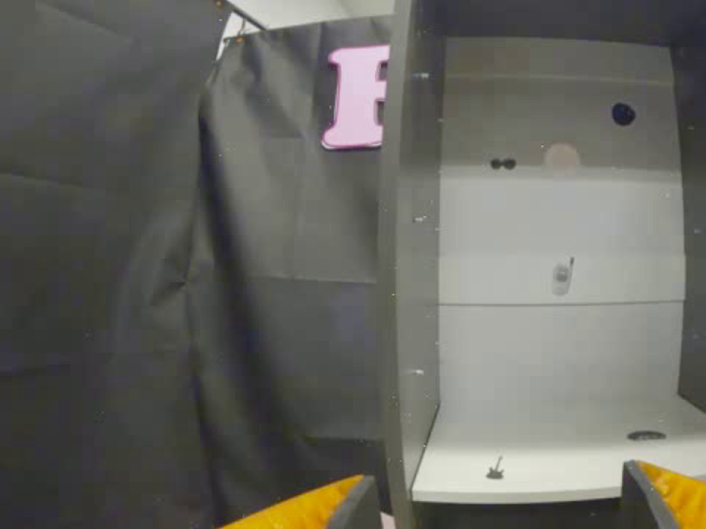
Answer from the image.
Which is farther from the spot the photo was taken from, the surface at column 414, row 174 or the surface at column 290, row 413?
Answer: the surface at column 290, row 413
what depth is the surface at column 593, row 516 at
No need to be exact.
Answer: 54 cm
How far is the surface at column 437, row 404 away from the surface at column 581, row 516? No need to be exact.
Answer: 30 cm
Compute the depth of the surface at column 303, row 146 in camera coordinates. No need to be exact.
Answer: 112 cm
